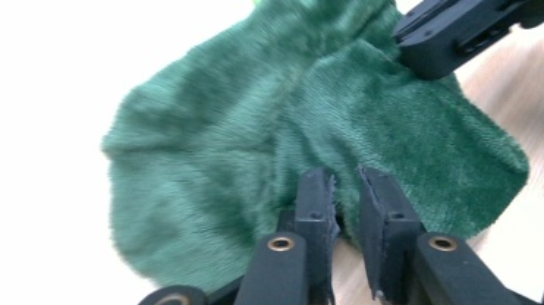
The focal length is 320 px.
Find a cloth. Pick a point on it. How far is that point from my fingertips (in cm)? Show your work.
Where the fingertips would meet: at (338, 197), depth ~ 11.4 cm
Cloth: at (242, 138), depth ~ 14.8 cm
Forward = object depth - fingertip depth = 14.8 - 11.4 = 3.4 cm
Right of the fingertips ~ -4.1 cm
Down from the fingertips ~ -2.5 cm
Distance = sqrt(forward**2 + right**2 + down**2) = sqrt(3.4**2 + (-4.1)**2 + (-2.5)**2) = 5.9 cm
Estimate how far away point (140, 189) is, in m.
0.141
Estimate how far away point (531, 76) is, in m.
0.222
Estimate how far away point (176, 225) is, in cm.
13.7
